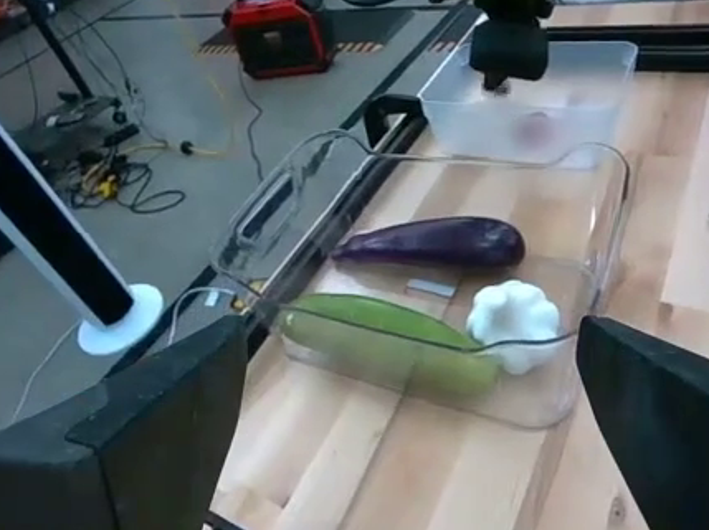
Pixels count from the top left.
Query: Suppose the long green cucumber is rotated so it points at the knobbly white garlic. Does it then point right or left in the camera's view?
Result: right
Query: Which is horizontally closer to the image's right edge, the knobbly white garlic or the long green cucumber?
Result: the knobbly white garlic
Query: If you spun the picture half a turn, which of the glossy purple eggplant or the knobbly white garlic would sit lower in the frame?
Result: the glossy purple eggplant
